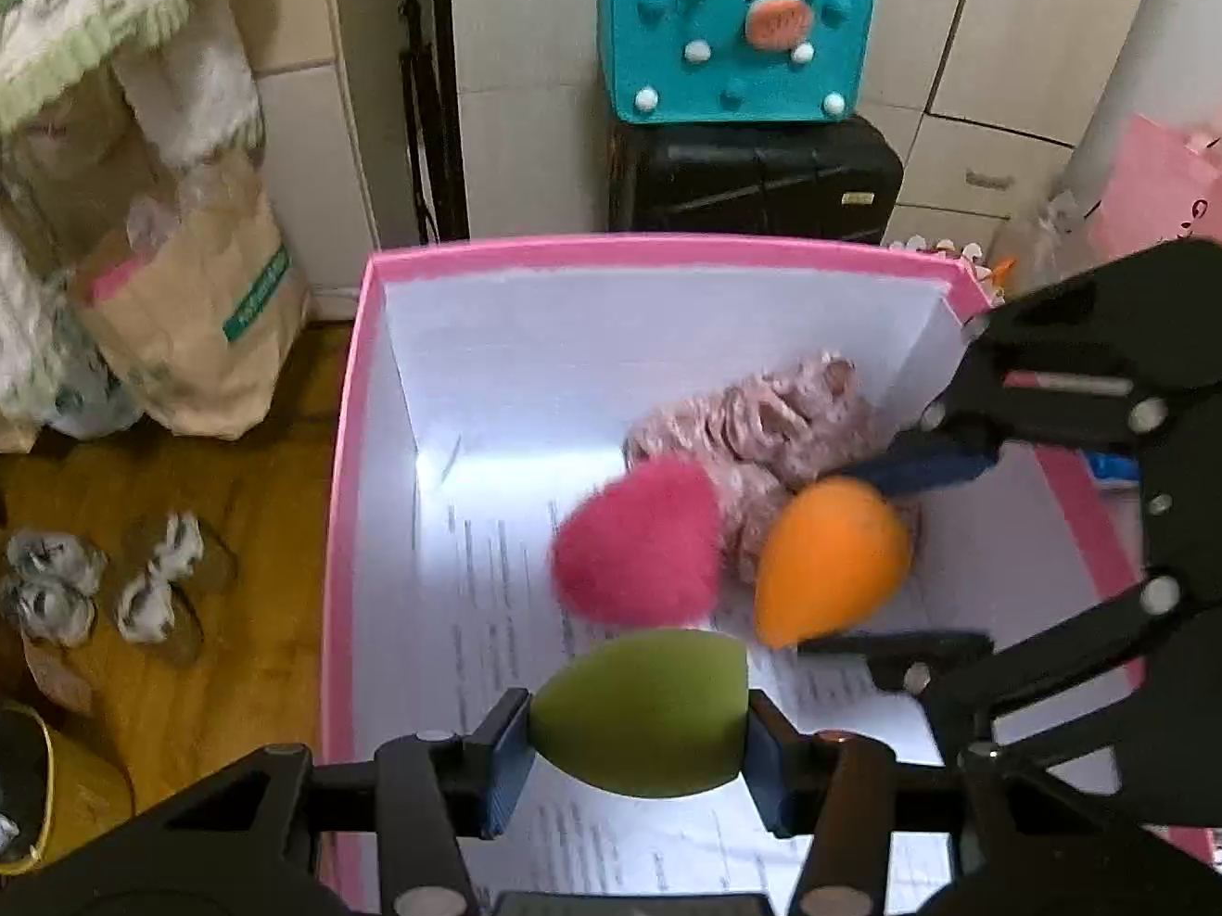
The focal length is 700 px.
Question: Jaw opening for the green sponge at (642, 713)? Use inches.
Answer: 1.8 inches.

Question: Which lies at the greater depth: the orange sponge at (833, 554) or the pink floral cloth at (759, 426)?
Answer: The pink floral cloth.

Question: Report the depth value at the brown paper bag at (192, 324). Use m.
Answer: 0.737 metres.

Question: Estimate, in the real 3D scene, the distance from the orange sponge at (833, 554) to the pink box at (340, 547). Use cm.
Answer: 12.2 centimetres.

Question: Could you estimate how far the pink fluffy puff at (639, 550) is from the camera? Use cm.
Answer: 23.2 centimetres.

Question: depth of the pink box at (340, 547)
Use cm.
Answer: 14.6 centimetres.

